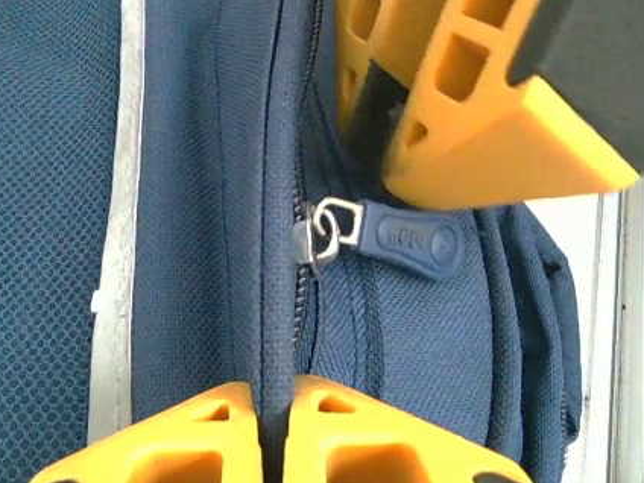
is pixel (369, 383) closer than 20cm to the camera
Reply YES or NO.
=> YES
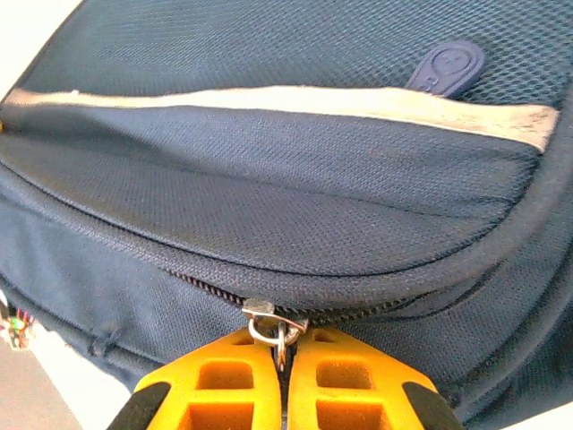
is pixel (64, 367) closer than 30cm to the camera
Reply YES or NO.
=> NO
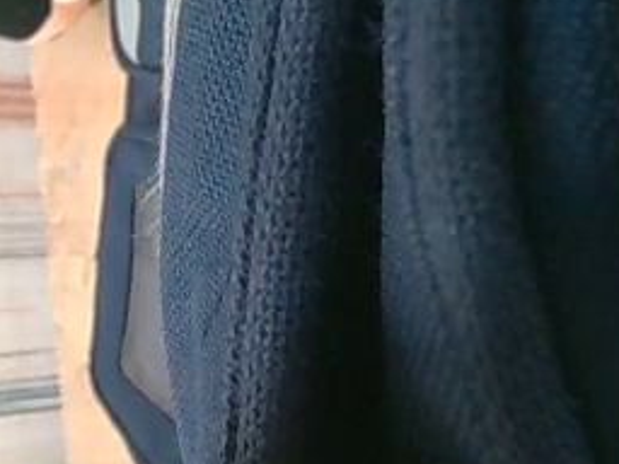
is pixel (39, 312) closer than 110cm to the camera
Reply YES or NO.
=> YES
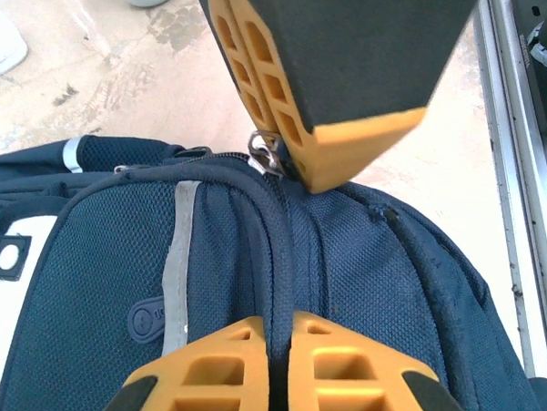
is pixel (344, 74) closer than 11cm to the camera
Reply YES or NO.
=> YES
